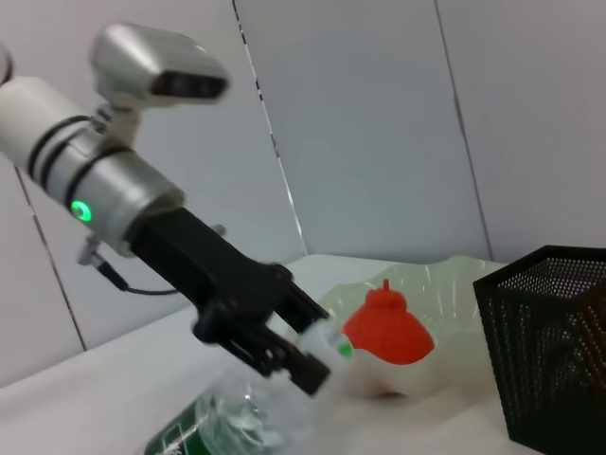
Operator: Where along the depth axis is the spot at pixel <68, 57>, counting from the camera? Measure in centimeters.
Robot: Roughly 82 centimeters from the viewpoint.
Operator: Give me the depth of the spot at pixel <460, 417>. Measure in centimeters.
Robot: Roughly 42 centimeters from the viewpoint.
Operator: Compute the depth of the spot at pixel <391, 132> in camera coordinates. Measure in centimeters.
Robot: The spot at pixel <391, 132> sits about 78 centimeters away.
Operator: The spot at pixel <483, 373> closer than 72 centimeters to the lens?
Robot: yes
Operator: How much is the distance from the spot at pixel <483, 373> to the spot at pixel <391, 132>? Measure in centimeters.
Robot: approx 42 centimeters
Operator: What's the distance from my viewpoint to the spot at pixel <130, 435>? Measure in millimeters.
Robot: It's roughly 541 millimeters from the lens.
